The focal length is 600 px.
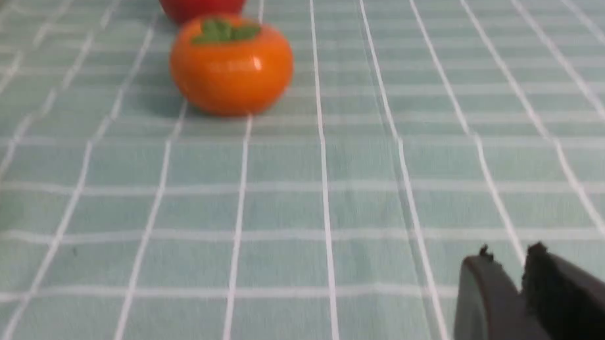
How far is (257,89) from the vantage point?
38.0 centimetres

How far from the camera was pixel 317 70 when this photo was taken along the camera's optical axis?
1.496ft

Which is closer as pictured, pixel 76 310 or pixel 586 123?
pixel 76 310

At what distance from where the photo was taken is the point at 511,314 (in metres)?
0.09

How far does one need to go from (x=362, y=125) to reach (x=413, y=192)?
0.07 meters

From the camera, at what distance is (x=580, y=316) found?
0.09 metres

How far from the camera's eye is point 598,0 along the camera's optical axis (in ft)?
1.81

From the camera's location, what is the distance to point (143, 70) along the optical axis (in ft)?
1.51

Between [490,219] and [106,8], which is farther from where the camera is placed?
[106,8]

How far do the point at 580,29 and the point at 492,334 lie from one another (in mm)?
484

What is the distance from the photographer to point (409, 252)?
304 mm

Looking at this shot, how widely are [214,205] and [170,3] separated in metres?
0.23

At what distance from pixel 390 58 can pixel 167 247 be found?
25.0cm

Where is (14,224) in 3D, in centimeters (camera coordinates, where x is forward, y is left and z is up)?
(31.8, 15.6, -3.0)

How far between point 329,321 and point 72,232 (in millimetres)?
146

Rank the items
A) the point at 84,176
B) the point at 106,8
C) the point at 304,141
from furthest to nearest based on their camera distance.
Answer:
the point at 106,8
the point at 304,141
the point at 84,176

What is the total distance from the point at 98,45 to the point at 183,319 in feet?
1.01

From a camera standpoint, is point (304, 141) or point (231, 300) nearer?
point (231, 300)

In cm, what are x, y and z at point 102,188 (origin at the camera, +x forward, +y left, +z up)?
(34.4, 11.7, -1.1)

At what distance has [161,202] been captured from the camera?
1.100 feet

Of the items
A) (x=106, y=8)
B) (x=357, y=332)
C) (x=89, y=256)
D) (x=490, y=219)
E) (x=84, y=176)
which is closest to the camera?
(x=357, y=332)

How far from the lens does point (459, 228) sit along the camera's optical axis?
31.8 cm

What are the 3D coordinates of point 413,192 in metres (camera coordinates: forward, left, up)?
(0.341, -0.063, -0.013)
